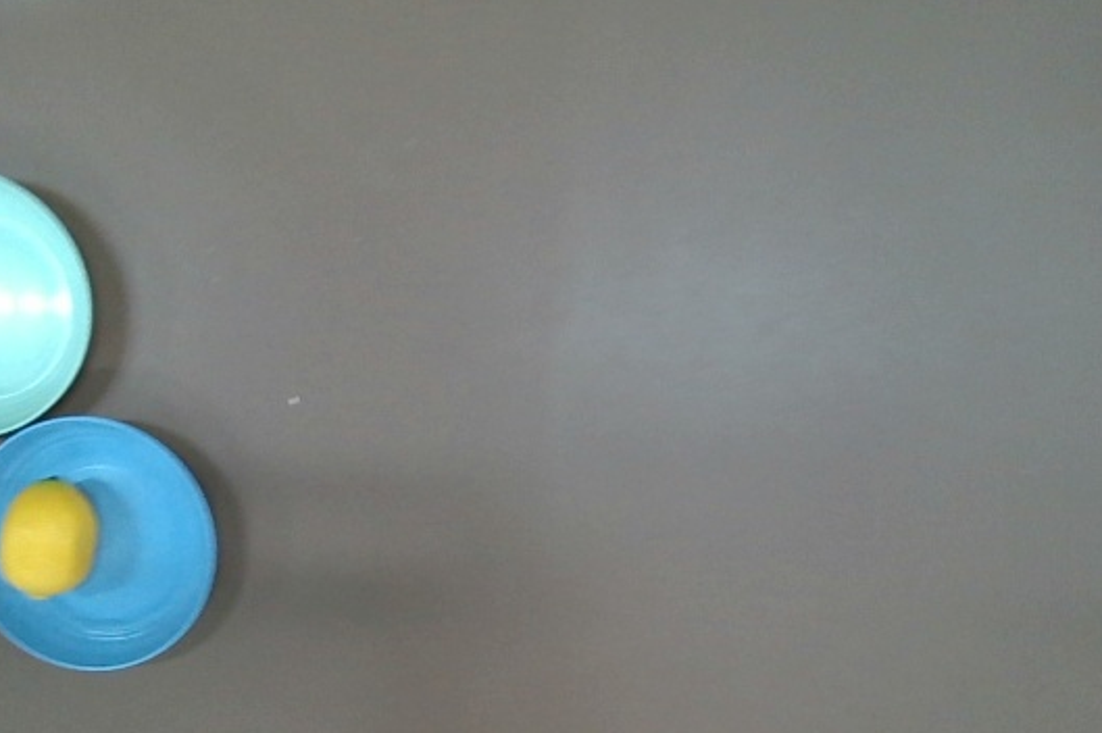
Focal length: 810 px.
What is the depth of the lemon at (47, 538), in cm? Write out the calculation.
Real span ≈ 8.5 cm
Edge pixels: (47, 479), (47, 596)
Span in pixels = 596 - 479 = 117 px
Distance from the camera = focal length * real span / span in pixels = 810 * 8.5 / 117 = 58.8 cm
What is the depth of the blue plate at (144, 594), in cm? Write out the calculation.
Real span ≈ 19.7 cm
Edge pixels: (87, 417), (87, 669)
Span in pixels = 669 - 417 = 252 px
Distance from the camera = focal length * real span / span in pixels = 810 * 19.7 / 252 = 63.3 cm
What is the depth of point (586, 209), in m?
0.592
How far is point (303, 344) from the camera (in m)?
0.613
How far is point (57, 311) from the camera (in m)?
0.608
